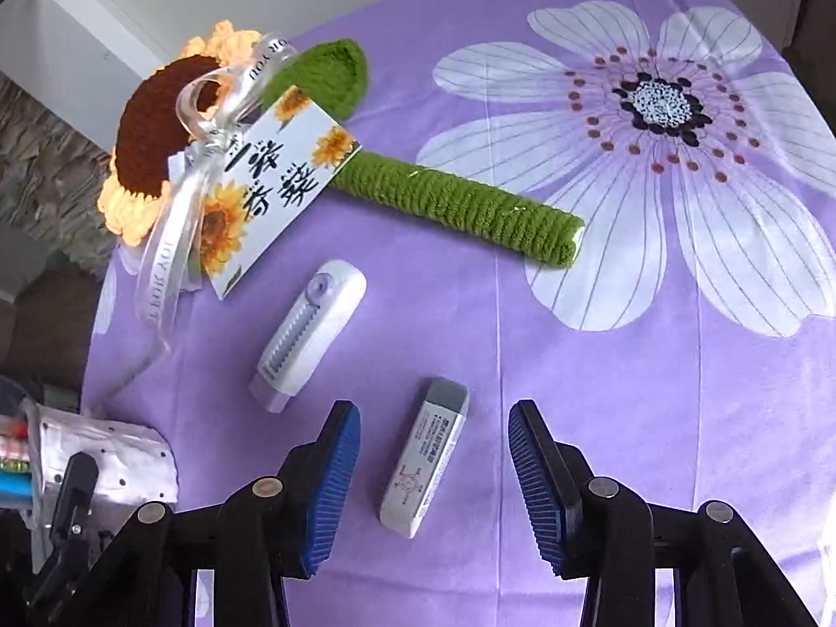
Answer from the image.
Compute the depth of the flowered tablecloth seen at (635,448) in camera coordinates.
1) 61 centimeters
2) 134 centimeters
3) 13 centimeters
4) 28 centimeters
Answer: 3) 13 centimeters
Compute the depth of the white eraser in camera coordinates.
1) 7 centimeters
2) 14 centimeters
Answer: 2) 14 centimeters
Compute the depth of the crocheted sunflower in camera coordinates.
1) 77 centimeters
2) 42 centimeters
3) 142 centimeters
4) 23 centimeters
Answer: 4) 23 centimeters
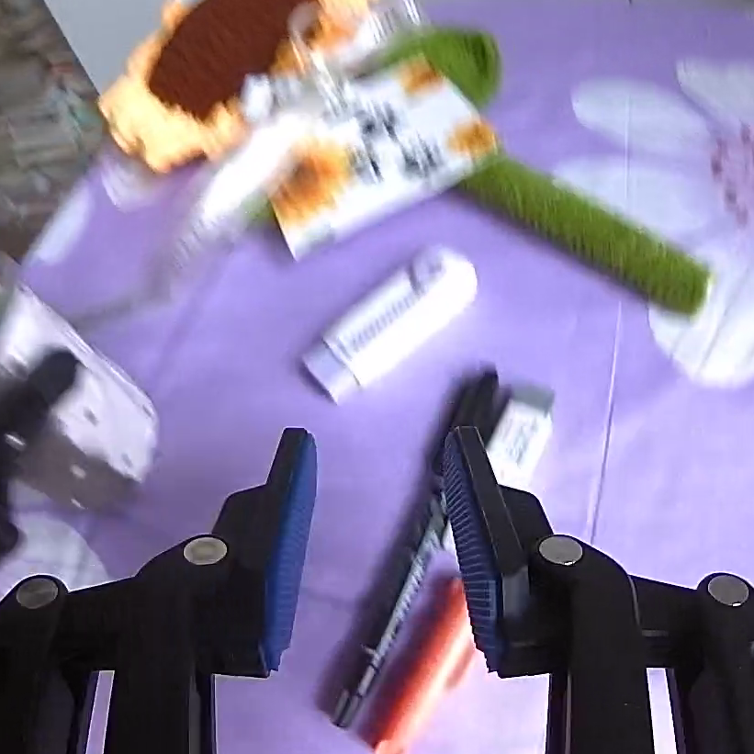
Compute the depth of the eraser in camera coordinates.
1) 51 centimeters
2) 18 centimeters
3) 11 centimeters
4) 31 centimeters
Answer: 2) 18 centimeters
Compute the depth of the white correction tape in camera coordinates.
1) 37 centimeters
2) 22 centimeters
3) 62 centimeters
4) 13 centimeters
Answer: 2) 22 centimeters
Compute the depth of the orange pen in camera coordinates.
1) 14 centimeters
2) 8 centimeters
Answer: 1) 14 centimeters
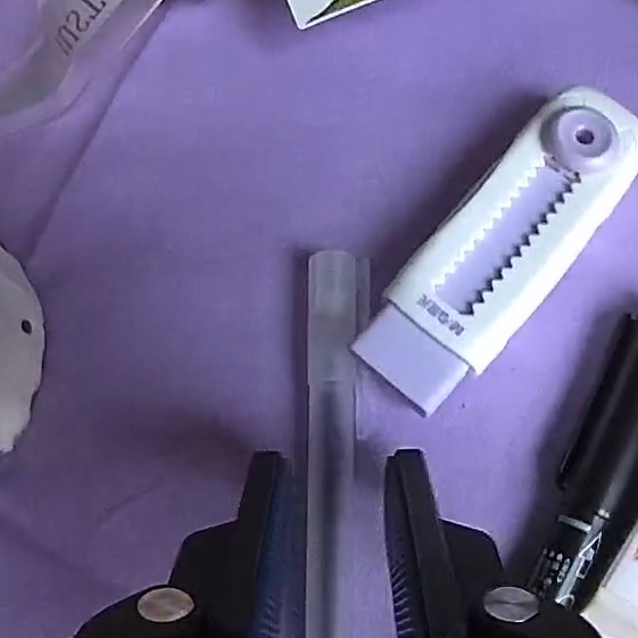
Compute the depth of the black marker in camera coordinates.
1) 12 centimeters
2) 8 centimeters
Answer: 1) 12 centimeters
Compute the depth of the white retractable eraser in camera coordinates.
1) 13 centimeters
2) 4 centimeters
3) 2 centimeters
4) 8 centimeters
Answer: 1) 13 centimeters
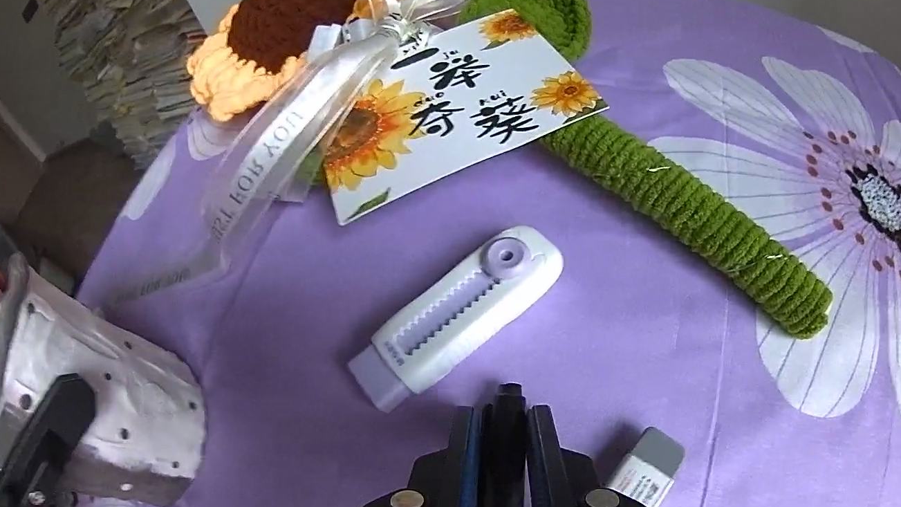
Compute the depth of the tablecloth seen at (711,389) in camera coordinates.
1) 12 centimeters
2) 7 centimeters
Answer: 1) 12 centimeters
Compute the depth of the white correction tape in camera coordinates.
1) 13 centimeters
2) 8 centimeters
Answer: 1) 13 centimeters
